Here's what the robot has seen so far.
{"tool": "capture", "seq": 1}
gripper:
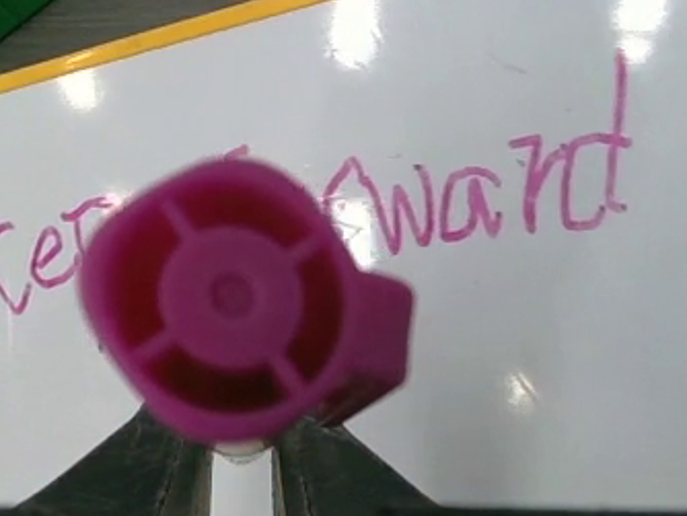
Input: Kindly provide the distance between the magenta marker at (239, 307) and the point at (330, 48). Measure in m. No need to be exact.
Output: 0.18 metres
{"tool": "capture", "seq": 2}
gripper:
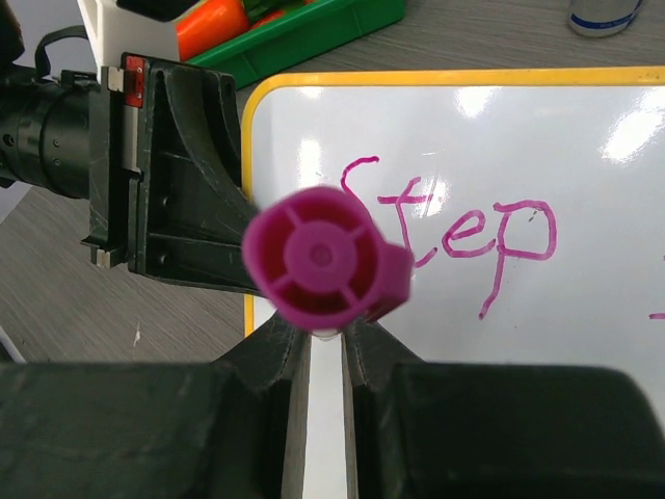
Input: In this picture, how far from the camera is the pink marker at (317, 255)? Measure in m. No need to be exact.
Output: 0.07 metres
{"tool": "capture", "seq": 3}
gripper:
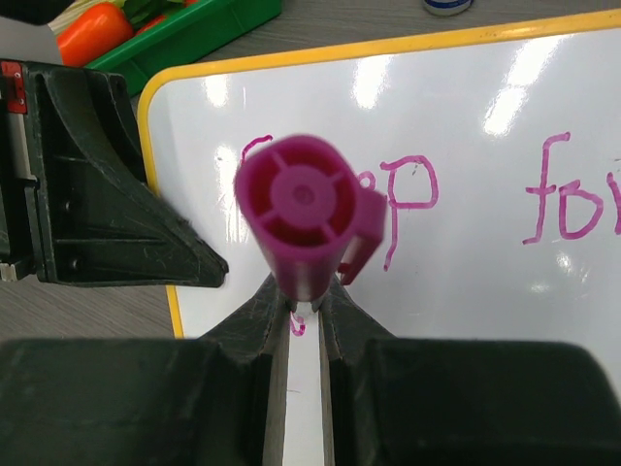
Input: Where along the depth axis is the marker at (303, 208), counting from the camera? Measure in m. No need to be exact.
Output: 0.06 metres
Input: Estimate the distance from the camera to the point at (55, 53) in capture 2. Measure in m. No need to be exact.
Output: 0.54 metres
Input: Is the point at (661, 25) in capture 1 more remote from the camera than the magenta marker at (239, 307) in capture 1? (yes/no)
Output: Yes
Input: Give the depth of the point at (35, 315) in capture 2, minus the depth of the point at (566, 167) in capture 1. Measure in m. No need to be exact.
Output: 0.23 metres
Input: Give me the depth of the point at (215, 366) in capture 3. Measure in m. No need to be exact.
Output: 0.04 metres
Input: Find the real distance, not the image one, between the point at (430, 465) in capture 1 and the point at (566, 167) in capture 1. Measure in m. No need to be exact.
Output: 0.10 metres
